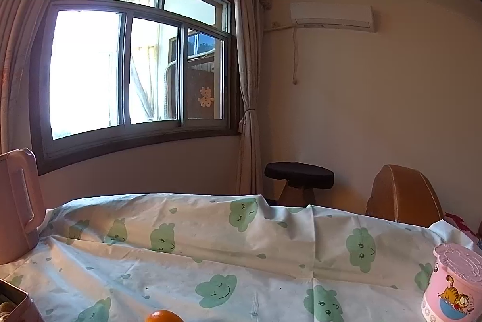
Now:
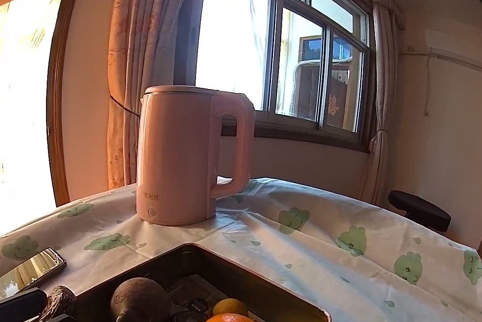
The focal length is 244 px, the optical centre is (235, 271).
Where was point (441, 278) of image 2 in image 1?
[197, 237]
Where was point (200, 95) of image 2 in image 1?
[1, 162]
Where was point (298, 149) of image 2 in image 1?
[160, 151]
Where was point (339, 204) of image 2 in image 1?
[109, 205]
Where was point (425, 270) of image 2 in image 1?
[178, 235]
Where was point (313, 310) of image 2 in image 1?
[24, 296]
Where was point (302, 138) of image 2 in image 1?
[162, 139]
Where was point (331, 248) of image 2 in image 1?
[95, 245]
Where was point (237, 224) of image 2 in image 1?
[44, 247]
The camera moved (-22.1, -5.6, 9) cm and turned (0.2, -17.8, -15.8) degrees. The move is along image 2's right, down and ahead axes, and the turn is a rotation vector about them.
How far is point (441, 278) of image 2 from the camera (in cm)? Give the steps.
In image 1: (197, 237)
Lens distortion: too large to triangulate
Depth by eye: about 25.0 cm
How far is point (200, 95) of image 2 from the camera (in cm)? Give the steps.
In image 1: (1, 162)
Lens distortion: too large to triangulate
Depth by eye: about 26.6 cm
